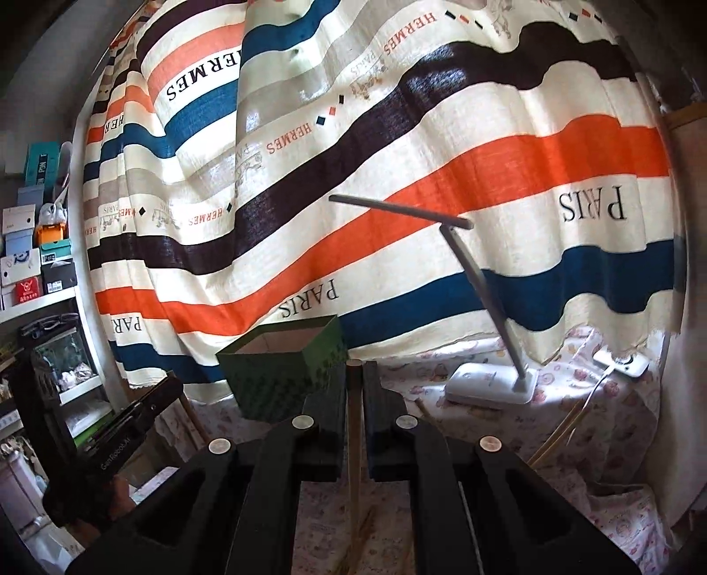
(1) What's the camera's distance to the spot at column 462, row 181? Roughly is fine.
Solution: Approx. 11 in
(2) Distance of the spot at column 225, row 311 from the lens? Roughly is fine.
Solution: Approx. 18 in
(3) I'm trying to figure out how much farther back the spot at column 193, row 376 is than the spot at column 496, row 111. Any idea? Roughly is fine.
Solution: Approx. 12 in
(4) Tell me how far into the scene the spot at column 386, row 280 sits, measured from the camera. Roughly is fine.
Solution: Approx. 17 in
